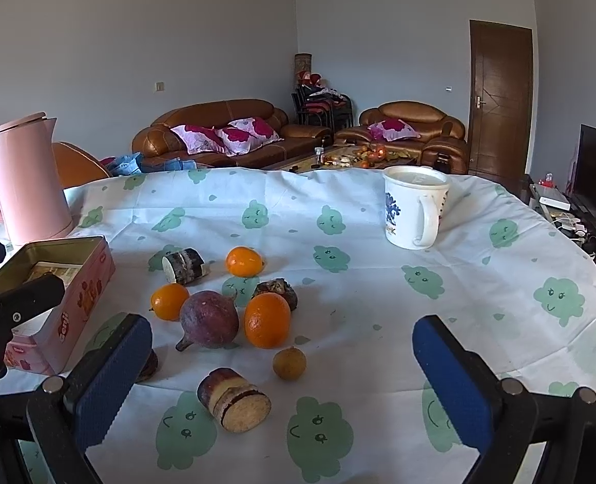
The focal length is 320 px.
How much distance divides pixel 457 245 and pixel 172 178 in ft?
1.624

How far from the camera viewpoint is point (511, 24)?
260.4 centimetres

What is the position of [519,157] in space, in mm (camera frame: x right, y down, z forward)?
(2957, -1063, 3320)

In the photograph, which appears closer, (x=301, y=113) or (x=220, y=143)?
(x=220, y=143)

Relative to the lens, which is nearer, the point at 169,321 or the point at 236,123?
the point at 169,321

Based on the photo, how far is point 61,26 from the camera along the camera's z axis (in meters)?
1.556

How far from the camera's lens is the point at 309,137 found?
3479 millimetres

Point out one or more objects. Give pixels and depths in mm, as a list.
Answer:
- counter [509,263]: 323 mm

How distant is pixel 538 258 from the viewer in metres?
0.296

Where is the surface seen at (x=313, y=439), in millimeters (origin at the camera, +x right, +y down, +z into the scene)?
(12, 134, 184)

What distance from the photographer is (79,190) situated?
540 millimetres

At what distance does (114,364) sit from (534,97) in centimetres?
457.9

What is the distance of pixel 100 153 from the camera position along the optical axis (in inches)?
90.37

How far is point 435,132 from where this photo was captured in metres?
3.290

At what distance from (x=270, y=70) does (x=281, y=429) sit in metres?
4.446

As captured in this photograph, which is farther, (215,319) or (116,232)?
(116,232)

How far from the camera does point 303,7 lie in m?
3.881

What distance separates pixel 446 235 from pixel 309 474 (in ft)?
1.243
